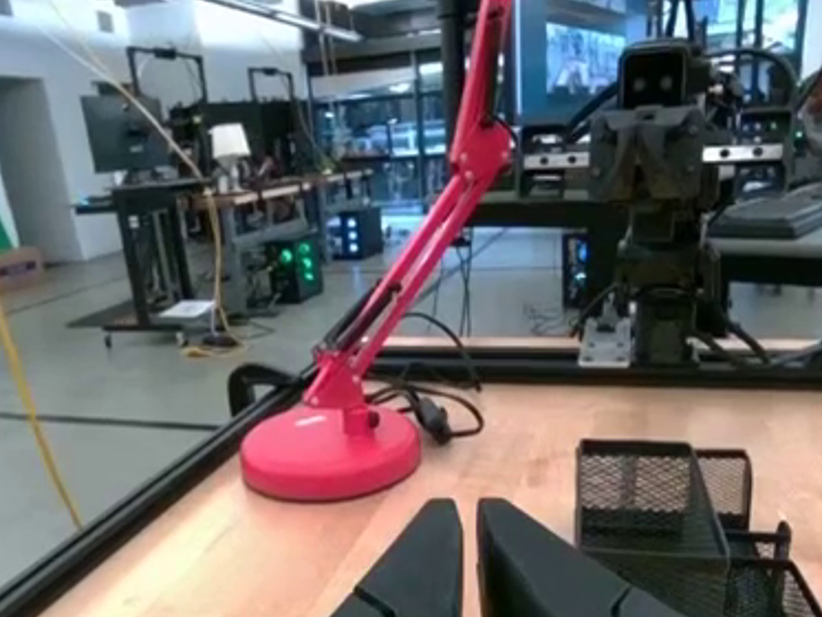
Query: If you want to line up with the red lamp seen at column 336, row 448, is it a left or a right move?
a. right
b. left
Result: b.
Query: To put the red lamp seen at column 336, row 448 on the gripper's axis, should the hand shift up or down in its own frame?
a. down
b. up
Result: a.
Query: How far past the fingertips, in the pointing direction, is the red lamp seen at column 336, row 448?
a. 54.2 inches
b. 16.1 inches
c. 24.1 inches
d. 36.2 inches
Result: b.
